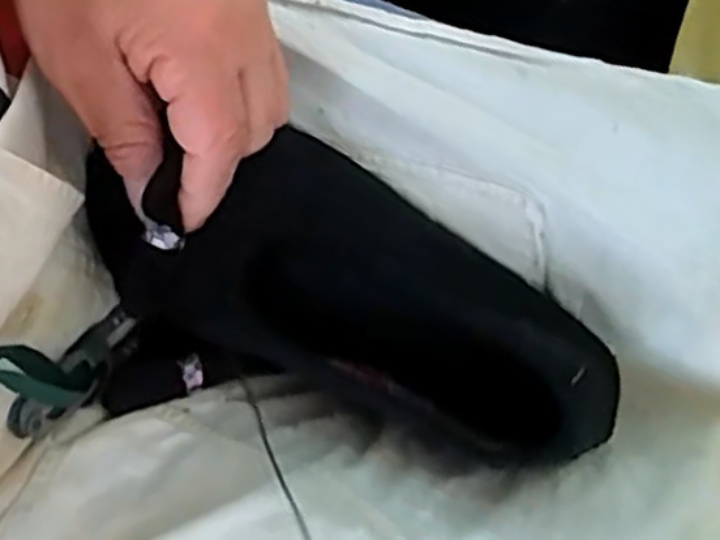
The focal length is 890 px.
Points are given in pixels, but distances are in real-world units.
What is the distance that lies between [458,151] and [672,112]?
0.093m

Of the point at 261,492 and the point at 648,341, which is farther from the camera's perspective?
the point at 648,341

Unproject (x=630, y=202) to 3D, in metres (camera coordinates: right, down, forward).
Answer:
(0.108, -0.027, 0.353)

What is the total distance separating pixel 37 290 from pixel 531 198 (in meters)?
0.192

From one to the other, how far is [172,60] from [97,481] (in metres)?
0.165

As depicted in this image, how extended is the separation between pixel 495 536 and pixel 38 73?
0.235 metres

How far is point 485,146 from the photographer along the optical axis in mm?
360

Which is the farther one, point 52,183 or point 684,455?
point 684,455

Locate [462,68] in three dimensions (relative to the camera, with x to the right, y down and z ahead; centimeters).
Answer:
(4.3, -8.5, 37.4)

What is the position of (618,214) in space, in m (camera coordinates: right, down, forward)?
(0.103, -0.022, 0.354)

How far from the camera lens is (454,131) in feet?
1.189

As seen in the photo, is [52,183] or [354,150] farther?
[354,150]

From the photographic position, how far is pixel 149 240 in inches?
12.97

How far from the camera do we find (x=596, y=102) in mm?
369

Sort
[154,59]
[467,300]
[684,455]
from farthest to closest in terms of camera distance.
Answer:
[684,455] > [467,300] > [154,59]

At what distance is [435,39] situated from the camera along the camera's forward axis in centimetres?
38.1

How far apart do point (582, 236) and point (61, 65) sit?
20.5cm

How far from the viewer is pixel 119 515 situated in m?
0.342

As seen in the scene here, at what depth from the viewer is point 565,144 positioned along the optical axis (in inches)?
14.11

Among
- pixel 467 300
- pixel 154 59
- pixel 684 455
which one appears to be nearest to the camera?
pixel 154 59

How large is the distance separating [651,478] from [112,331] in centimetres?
22.9

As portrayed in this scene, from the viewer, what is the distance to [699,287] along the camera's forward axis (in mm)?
356

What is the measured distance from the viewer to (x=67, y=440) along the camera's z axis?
35.2cm
